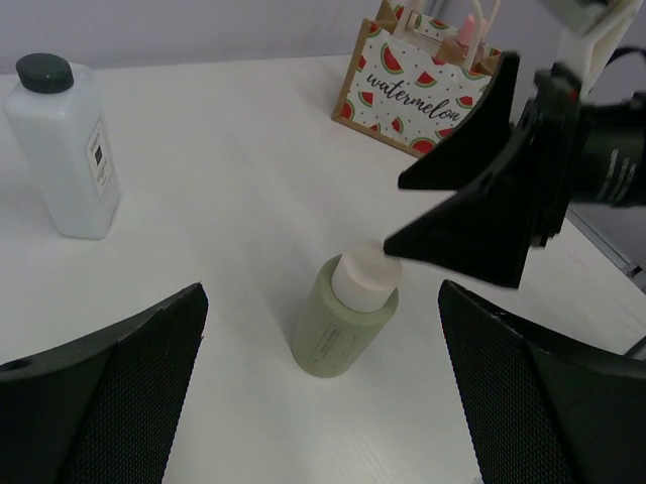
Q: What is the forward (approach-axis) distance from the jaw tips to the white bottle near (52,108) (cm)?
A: 17.6
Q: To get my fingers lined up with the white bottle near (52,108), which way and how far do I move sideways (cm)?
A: left 19.6
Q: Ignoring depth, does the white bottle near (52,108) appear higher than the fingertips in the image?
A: yes
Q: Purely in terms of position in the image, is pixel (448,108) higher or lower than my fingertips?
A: higher
